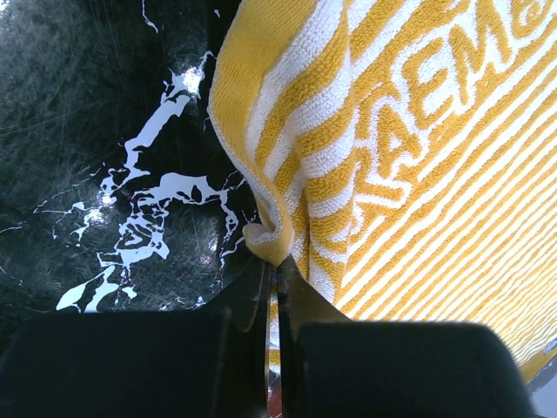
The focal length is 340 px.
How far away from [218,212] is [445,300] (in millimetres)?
215

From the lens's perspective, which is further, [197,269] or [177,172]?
[197,269]

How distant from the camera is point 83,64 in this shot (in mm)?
103

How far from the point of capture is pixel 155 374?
0.035 metres

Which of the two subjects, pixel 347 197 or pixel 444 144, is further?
pixel 444 144

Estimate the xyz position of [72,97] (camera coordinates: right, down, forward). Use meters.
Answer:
(-0.066, -0.036, 0.106)

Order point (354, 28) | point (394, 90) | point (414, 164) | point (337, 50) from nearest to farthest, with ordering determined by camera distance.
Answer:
point (337, 50) < point (354, 28) < point (394, 90) < point (414, 164)

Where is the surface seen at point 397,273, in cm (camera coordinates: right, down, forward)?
(7.9, 4.1, 22.7)

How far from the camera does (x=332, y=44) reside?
10.5 cm

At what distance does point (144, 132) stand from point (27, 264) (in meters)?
0.069

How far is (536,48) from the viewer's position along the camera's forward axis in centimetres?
16.9

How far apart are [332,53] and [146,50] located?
0.195ft

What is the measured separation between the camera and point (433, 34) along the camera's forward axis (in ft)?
0.473

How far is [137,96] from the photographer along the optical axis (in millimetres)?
114

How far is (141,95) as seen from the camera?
0.374 ft

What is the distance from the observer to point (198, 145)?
13.2 cm

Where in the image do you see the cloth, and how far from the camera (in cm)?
[419,175], 18.5 cm

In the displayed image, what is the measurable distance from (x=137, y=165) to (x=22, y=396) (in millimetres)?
107
